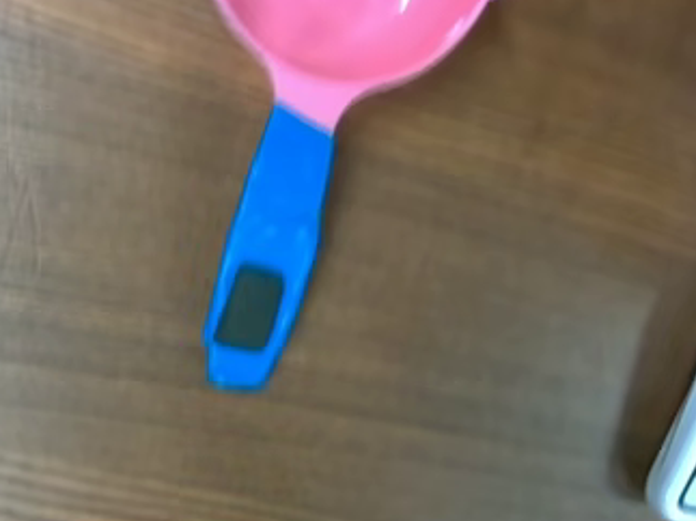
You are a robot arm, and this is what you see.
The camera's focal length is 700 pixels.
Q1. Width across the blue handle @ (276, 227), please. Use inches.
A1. It's about 0.9 in across.

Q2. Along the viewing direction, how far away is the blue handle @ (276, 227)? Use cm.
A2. It's roughly 18.9 cm from the lens.

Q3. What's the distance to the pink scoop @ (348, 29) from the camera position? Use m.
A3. I'd estimate 0.195 m.

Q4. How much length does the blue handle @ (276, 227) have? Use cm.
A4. It's about 7.9 cm long.

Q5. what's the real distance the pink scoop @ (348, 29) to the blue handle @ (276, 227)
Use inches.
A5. Best guess: 2.4 in.

